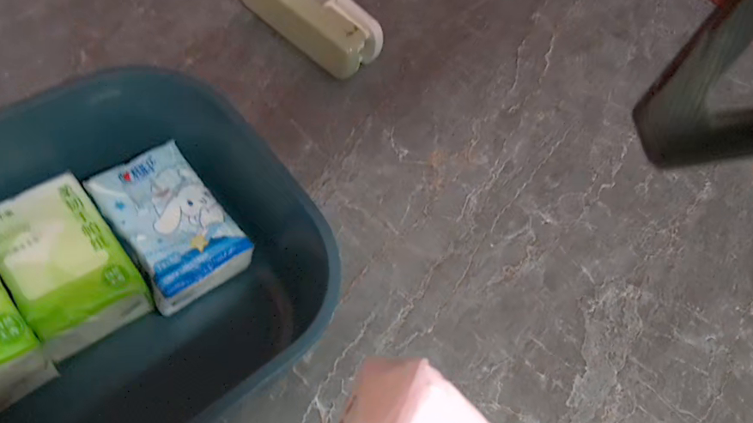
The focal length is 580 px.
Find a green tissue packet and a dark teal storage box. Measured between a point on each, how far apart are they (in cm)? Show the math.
Green tissue packet: at (72, 274), depth ≈ 26.5 cm
Dark teal storage box: at (135, 396), depth ≈ 27.5 cm
Difference in the image plane ≈ 6.0 cm
Depth difference = 27.5 - 26.5 = 1.0 cm
Total distance = √(difference in the image plane² + depth difference²) = √(6.0² + 1.0²) = 6.1 cm
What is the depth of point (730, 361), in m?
0.353
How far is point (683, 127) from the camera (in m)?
0.132
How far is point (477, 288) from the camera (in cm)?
34.3
